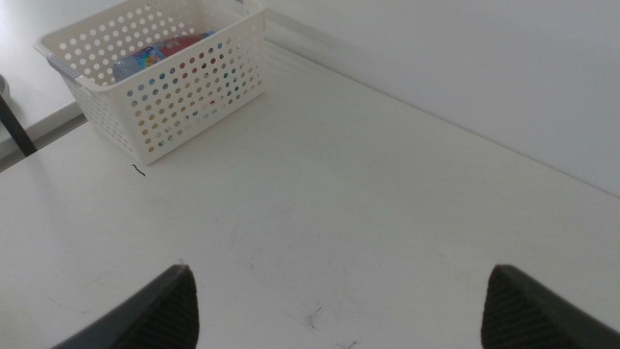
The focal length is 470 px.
Prompt: How far off is the surface at (x=332, y=146) from whoever took this picture? Round it.
Response: about 67 cm

Prompt: Does the thin dark bar located at (x=5, y=113) fall at a range of less than 40 cm from the camera?
Response: no

Prompt: Which is farther away in this picture, the surface at (x=545, y=192) or the surface at (x=169, y=323)?
Response: the surface at (x=545, y=192)

Prompt: I want to know how far the surface at (x=360, y=204) is from the camera. Round it.
Response: about 60 cm

Prompt: What distance is the surface at (x=79, y=206) from the camera at? Round it.
Response: about 61 cm

Prompt: Is the camera more than 100 cm away from the surface at (x=444, y=271)?
Response: no

Prompt: In this photo, does the surface at (x=297, y=173) lie less than 31 cm from the point the shot was taken from?
Response: no

